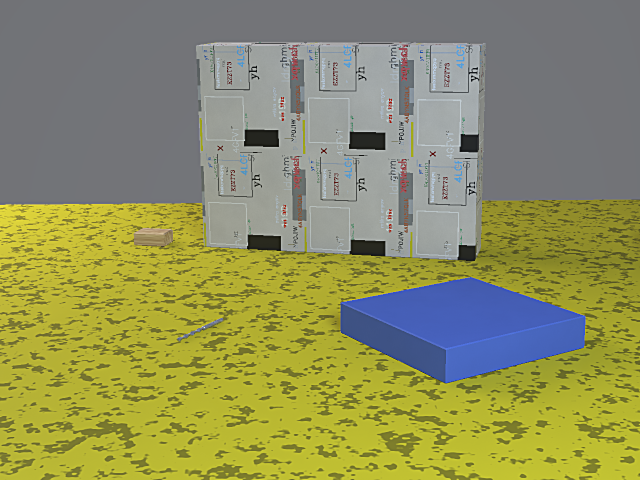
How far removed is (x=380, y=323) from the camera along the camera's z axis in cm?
74.4

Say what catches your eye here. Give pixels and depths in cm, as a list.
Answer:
- box (343, 147): 100.4 cm

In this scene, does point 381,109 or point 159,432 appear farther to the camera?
point 381,109

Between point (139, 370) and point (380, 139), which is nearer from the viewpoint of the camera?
point (139, 370)

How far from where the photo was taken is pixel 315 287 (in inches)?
36.06

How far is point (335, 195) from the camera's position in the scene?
101.7 cm

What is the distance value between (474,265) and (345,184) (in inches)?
5.77

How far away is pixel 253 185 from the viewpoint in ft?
3.400

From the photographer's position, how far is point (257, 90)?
1013 millimetres

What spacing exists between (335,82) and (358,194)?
0.110m

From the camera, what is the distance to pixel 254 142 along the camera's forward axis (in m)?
1.026

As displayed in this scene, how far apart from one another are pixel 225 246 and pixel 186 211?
7.69 inches

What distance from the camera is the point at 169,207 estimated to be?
1.264 m

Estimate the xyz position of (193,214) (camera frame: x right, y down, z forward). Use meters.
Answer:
(-0.148, -0.030, 1.223)

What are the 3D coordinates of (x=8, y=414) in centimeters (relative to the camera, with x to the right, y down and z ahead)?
(-19.3, 10.8, 64.8)

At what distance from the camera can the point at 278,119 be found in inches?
39.93

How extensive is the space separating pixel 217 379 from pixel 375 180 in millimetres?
359

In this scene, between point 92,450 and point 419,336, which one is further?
point 419,336
